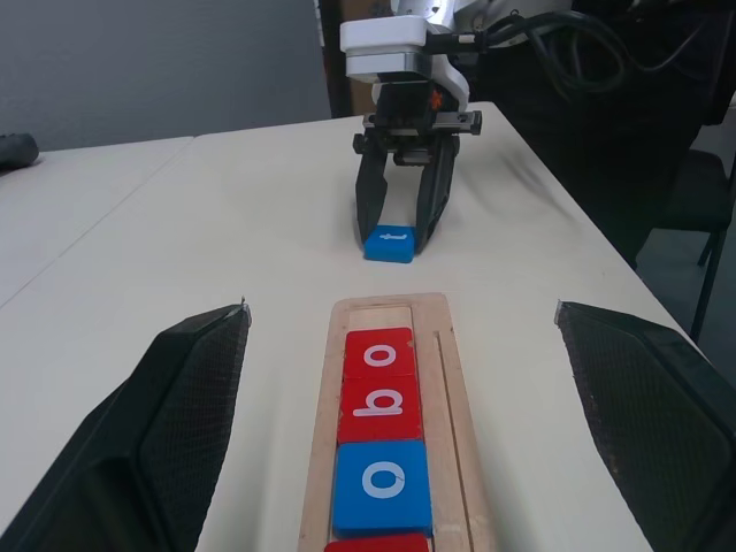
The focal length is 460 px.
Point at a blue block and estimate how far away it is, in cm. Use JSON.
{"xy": [382, 480], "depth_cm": 14.4}
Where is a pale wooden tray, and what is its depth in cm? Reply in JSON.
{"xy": [461, 512], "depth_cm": 13.8}
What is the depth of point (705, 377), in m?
0.07
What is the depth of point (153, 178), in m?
0.47
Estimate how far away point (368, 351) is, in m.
0.20
